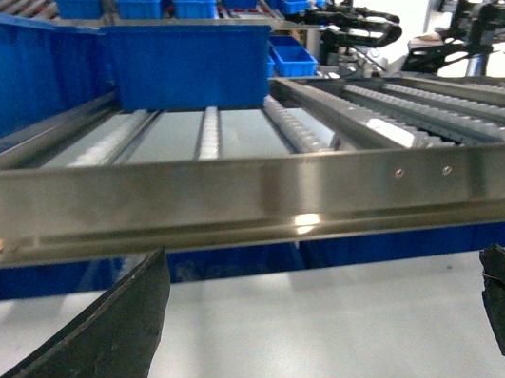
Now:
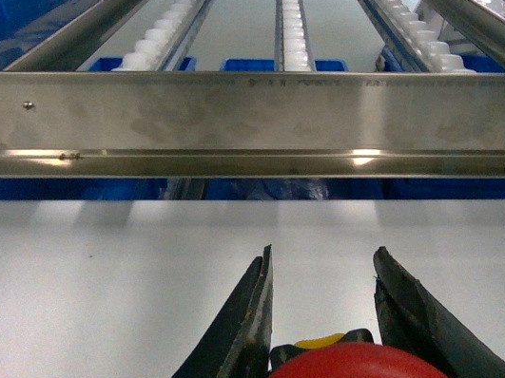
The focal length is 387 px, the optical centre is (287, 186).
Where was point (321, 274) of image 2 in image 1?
[243, 335]
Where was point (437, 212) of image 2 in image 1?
[342, 275]
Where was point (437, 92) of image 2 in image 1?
[309, 168]
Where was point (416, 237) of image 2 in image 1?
[325, 297]
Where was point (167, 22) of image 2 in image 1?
[106, 142]
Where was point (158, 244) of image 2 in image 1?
hidden
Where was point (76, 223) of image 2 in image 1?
[7, 320]
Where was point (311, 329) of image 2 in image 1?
out of view
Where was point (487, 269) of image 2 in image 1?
[385, 314]
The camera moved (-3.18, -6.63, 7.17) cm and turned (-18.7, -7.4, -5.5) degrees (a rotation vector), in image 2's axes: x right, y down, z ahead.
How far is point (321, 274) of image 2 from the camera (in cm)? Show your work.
Same point in image 1: (243, 335)
Lens distortion: small
Without the rotation = (243, 335) rotated by (18.7, 7.4, 5.5) degrees = (288, 199)
Parallax in y = 199 − 274 = -75 px
Pixels from centre = 199 − 186 = 13 px
Depth = (focal length × move down − pixels from centre × move ahead) / parallax = (387 × (-6.63) − 13 × 7.17) / (-75) = (-2565.81 − 93.21) / (-75) = -2659.02 / (-75) = 35.5 cm
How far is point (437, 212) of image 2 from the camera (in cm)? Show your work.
Same point in image 1: (342, 275)
Lens distortion: small
Without the rotation = (342, 275) rotated by (18.7, 7.4, 5.5) degrees = (390, 155)
Parallax in y = 155 − 212 = -57 px
Pixels from centre = 155 − 186 = -31 px
Depth = (focal length × move down − pixels from centre × move ahead) / parallax = (387 × (-6.63) − (-31) × 7.17) / (-57) = (-2565.81 − (-222.27)) / (-57) = -2343.54 / (-57) = 41.1 cm
